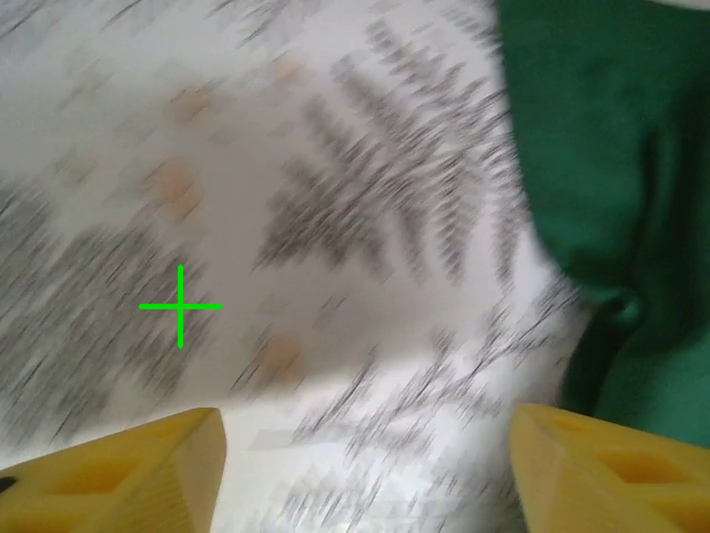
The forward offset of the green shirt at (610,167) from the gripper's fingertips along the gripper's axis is 8.9 centimetres.
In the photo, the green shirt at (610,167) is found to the right of the gripper.
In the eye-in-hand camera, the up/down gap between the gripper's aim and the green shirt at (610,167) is 3.6 centimetres up.
